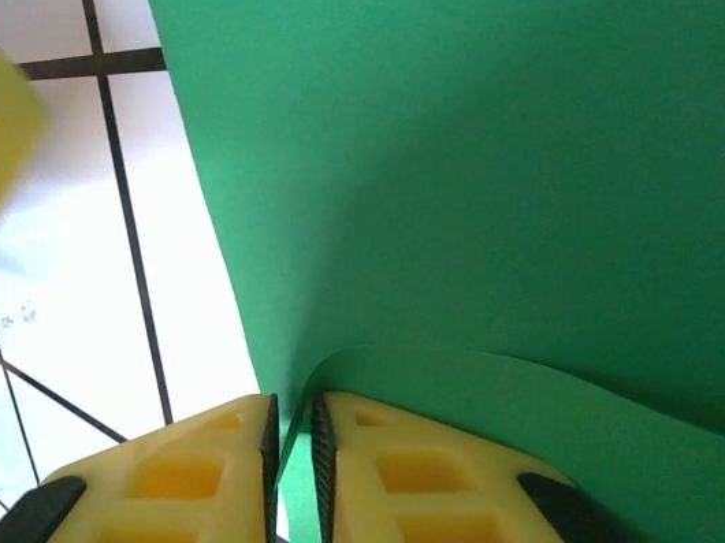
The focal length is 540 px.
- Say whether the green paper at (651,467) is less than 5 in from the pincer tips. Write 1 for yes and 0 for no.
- 1
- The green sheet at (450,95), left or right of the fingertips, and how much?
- right: 1.7 cm
